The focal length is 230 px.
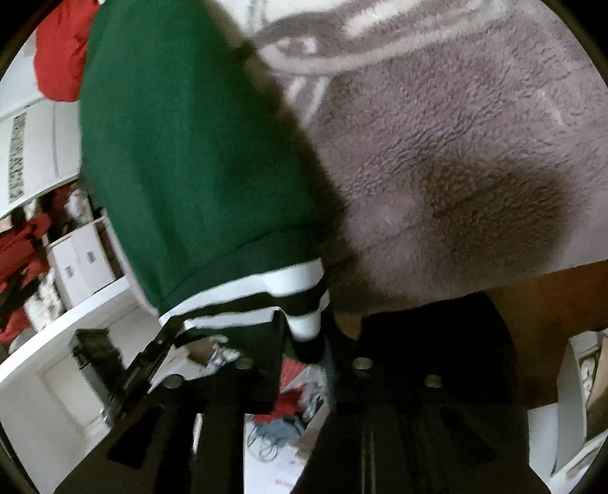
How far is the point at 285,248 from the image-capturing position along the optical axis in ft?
0.318

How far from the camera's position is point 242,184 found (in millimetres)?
96

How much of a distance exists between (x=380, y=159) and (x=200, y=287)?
128 mm

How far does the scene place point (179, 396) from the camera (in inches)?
2.48

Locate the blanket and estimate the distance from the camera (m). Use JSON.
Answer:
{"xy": [456, 151], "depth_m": 0.070}

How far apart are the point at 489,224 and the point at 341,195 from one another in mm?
70

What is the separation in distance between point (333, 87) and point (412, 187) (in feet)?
0.186

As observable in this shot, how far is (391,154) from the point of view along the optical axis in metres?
0.085

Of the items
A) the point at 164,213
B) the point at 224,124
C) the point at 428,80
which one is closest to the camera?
the point at 428,80

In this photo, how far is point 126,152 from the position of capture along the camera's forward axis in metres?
0.129

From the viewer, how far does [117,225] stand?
175 millimetres

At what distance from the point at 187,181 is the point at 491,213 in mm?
149

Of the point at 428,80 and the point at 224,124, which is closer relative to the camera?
the point at 428,80

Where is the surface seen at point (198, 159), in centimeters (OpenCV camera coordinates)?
(-5.2, -5.0, 9.9)

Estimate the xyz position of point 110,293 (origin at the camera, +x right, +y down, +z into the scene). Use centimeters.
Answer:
(-145.5, 24.6, 129.1)

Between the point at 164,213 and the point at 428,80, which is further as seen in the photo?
the point at 164,213

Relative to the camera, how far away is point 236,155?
0.304 ft

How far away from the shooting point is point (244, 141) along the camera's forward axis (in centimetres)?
9.1
